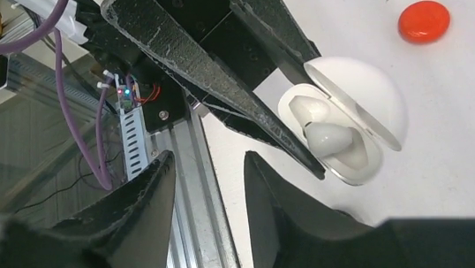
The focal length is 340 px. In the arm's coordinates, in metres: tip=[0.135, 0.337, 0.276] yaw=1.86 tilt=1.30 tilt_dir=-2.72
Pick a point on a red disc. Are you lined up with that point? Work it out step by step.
Red disc: pixel (425, 20)
Going straight down, the gripper lands at: (312, 217)
Gap right in the image ≈ 0.144 m
Gap up in the image ≈ 0.195 m
Image right, in the arm's axes = (cos(yaw), sin(yaw)) = (cos(1.86), sin(1.86)) = (-0.285, 0.958)
Image up, in the arm's axes = (-sin(yaw), cos(yaw)) = (-0.958, -0.285)
Move = gap right × image right + gap up × image up = 0.144 × (-0.285, 0.958) + 0.195 × (-0.958, -0.285) = (-0.228, 0.082) m
Target = tip + move = (0.135, 0.337) + (-0.228, 0.082) = (-0.093, 0.419) m
Length of the move = √((-0.228)² + 0.082²) = 0.242 m
Lined up (within 0.02 m)? 0.242 ≥ 0.02, so no
